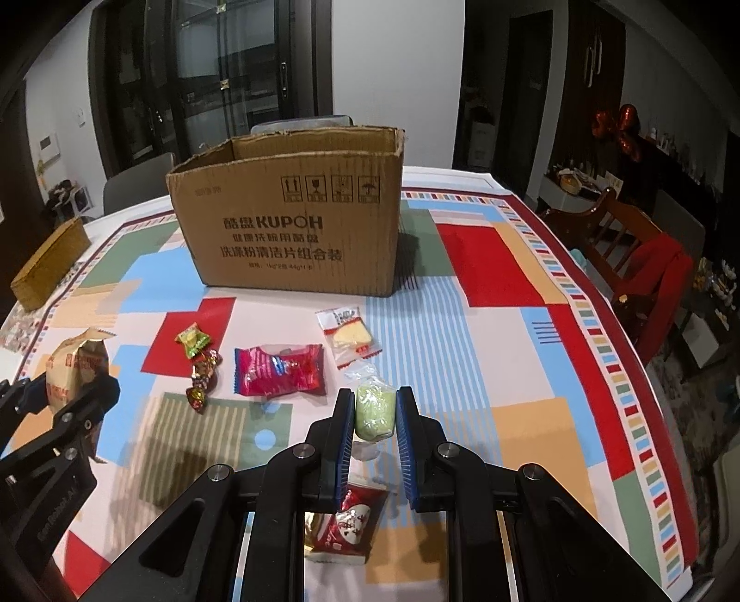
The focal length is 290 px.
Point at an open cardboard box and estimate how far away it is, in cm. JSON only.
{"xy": [292, 222], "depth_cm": 23.4}
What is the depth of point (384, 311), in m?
0.282
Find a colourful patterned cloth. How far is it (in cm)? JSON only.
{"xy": [486, 323], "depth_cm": 27.3}
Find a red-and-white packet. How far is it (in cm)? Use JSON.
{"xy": [346, 523], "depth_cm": 13.8}
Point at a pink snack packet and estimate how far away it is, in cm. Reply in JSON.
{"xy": [280, 370], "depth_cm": 20.2}
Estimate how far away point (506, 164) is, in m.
2.646
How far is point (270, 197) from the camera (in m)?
0.217
